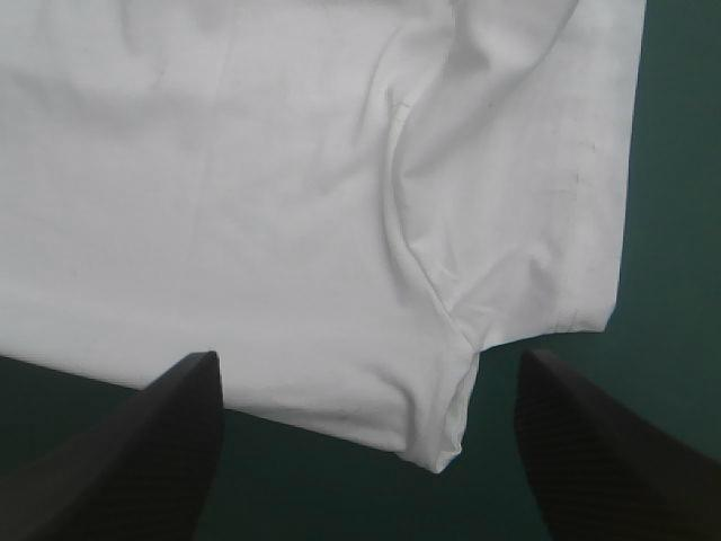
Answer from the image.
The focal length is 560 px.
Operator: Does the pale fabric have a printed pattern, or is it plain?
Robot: The pale fabric is plain, with no visible printed pattern.
Operator: What's the camera's distance to the T-shirt at pixel (282, 168)? Use mm. Reply in plain English.
Robot: It's about 288 mm away.
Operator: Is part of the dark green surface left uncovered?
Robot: Yes, part of the dark green surface is left uncovered.
Operator: For this photo, is the point at (675, 37) or the point at (115, 337) closer to the camera? Reply in plain English.
Robot: That's the point at (675, 37).
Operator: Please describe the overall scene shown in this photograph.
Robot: A piece of white fabric, which resembles a garment, lies with soft folds and creases on a dark green surface. Two dark gripper fingers extend into view from the lower left and lower right.
